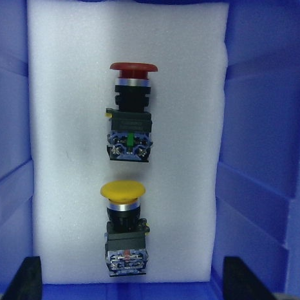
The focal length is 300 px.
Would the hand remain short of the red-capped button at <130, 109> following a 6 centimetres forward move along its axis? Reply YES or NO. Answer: YES
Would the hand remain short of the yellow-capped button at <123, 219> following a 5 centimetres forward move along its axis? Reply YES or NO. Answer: YES
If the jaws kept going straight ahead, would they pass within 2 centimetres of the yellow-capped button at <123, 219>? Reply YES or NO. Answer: YES
